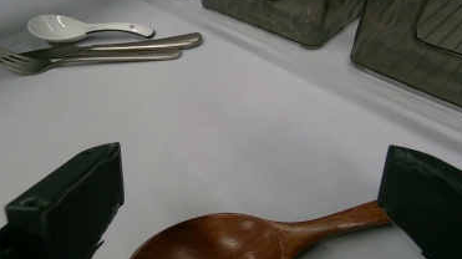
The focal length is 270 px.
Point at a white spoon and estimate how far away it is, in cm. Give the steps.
Pixel: (56, 29)
Edge pixels: (28, 28), (150, 28)
Apparent span = 150 - 28 = 122 px
Real span ~ 12.8 cm
Depth = focal length * real span / apparent span = 270 * 12.8 / 122 = 28.3 cm
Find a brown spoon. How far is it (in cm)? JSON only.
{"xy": [226, 247], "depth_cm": 11.6}
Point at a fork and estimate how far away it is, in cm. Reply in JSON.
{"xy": [25, 66], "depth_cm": 25.9}
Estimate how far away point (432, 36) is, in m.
0.197
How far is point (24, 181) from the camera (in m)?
0.171
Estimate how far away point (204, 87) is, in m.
0.202
